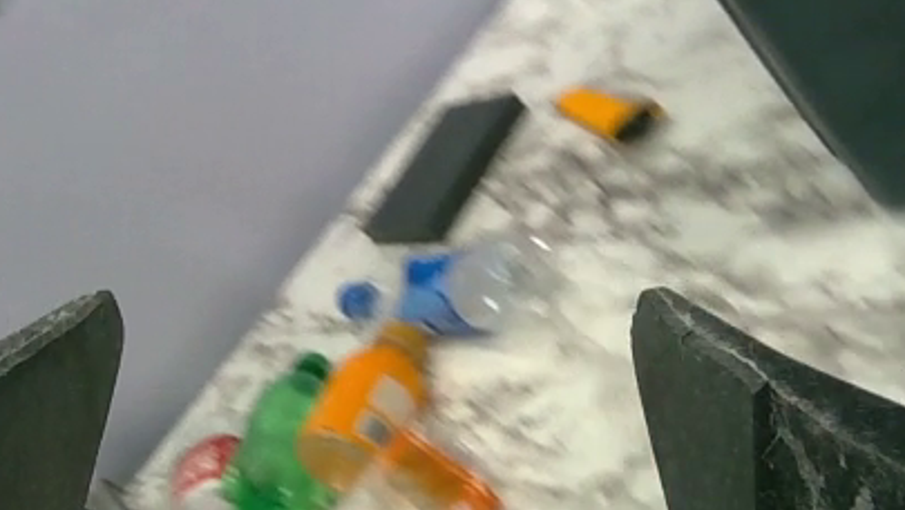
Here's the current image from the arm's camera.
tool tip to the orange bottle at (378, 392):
43 centimeters
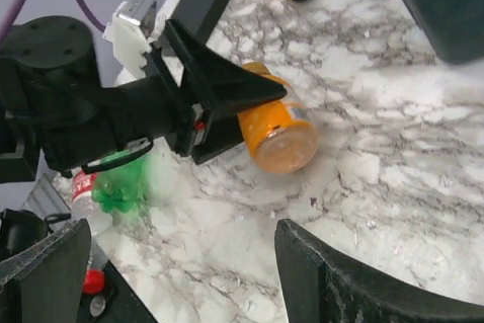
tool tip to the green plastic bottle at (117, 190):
39 centimeters
